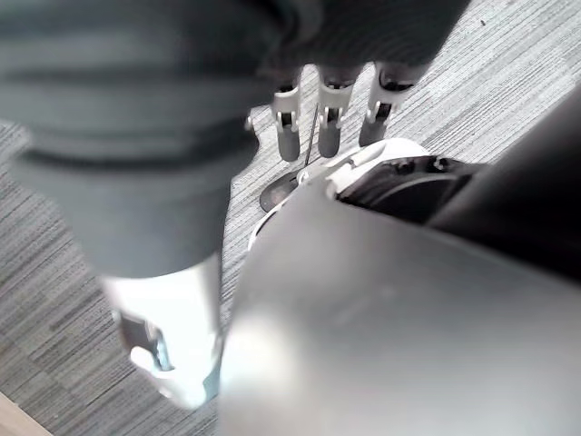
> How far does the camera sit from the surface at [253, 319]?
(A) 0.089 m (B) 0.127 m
(A)
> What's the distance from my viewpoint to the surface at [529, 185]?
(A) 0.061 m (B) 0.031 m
(A)
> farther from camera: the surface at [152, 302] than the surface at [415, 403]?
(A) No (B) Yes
(B)
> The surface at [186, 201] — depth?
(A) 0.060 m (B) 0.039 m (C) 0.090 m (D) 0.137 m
(A)
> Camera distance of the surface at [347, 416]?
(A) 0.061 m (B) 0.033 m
(A)
